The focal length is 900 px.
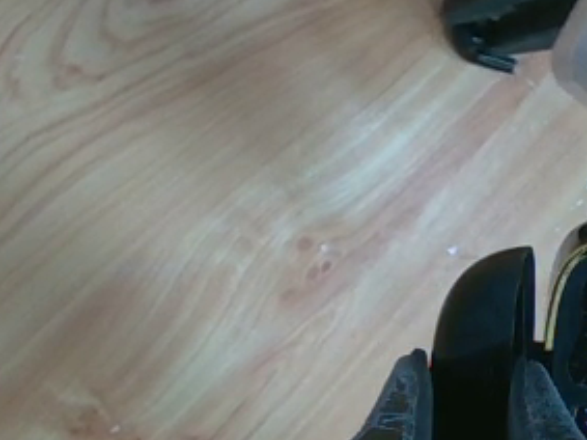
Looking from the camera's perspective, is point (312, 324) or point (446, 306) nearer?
point (446, 306)

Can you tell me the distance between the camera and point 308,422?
32.9 centimetres

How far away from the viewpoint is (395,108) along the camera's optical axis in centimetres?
33.0

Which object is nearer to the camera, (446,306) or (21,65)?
(446,306)

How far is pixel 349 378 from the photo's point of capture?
1.090 feet

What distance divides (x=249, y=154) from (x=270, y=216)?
2.2 cm

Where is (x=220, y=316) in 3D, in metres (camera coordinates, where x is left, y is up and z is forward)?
(0.023, -0.033, 0.317)

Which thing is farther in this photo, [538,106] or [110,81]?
[538,106]

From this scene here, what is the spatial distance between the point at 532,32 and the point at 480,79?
0.140 feet

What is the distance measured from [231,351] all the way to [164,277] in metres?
0.035

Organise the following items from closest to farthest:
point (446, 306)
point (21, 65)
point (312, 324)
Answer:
point (446, 306), point (21, 65), point (312, 324)

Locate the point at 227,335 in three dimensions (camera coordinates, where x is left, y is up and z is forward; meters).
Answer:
(0.021, -0.040, 0.318)

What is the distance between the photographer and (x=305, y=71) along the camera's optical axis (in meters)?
0.319

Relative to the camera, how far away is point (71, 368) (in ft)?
0.998

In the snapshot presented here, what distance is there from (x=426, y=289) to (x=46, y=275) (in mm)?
131

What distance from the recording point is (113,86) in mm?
301

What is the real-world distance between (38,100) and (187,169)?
4.8 cm

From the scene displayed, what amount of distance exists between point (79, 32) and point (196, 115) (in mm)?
42

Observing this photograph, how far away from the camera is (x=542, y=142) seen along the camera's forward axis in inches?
13.72

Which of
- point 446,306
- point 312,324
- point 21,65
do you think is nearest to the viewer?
point 446,306

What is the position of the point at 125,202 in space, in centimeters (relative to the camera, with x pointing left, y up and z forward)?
(5.2, 0.5, 30.5)

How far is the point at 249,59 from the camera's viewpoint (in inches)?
12.33

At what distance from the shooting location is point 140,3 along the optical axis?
0.989 ft
